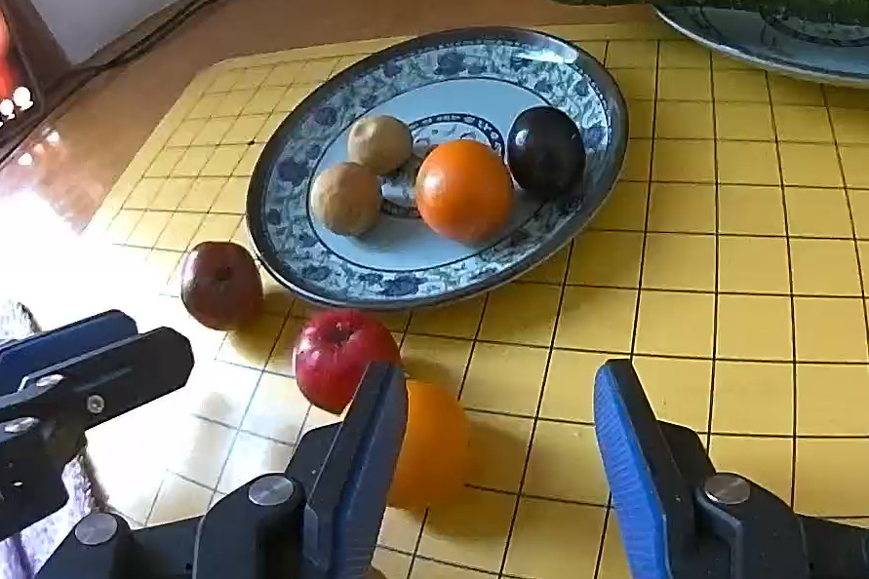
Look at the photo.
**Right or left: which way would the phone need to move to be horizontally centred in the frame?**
Right.

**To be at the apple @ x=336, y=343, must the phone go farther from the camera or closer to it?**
Closer.

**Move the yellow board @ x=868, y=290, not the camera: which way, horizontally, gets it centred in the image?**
Left.

